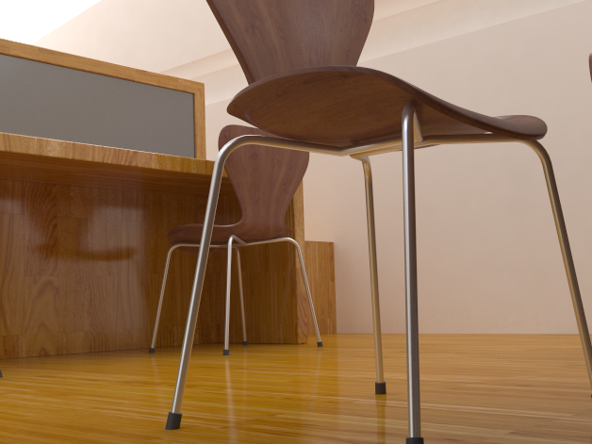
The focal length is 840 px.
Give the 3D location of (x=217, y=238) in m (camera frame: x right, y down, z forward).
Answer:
(-0.24, 0.05, 2.61)

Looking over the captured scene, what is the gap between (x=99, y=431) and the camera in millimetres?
1010

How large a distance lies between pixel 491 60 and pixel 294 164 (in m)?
1.07

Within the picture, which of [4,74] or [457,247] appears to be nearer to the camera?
[4,74]

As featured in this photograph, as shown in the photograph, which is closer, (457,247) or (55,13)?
(457,247)

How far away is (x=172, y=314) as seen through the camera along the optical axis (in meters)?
3.08

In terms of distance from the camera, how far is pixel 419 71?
3537 mm

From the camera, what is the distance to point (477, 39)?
3.35 meters

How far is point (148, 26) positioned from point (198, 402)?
3.94 metres

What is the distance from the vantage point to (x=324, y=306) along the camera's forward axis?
3742 millimetres

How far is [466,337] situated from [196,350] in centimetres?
96

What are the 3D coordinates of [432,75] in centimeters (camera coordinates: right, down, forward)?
(57, -61, 349)

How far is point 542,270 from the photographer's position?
310cm

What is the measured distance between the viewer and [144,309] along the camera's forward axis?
118 inches

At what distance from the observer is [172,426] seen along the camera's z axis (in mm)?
1003

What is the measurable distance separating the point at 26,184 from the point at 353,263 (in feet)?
5.08

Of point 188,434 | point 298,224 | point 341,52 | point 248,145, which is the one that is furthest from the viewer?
point 298,224

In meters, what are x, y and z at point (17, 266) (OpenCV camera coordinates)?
(-0.88, 0.14, 2.66)

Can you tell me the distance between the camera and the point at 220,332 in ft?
10.4

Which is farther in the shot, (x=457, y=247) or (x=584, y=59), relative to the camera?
(x=457, y=247)

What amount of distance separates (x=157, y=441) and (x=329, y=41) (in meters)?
0.64

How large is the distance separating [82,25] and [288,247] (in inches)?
120

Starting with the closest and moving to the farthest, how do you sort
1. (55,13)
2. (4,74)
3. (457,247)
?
1. (4,74)
2. (457,247)
3. (55,13)
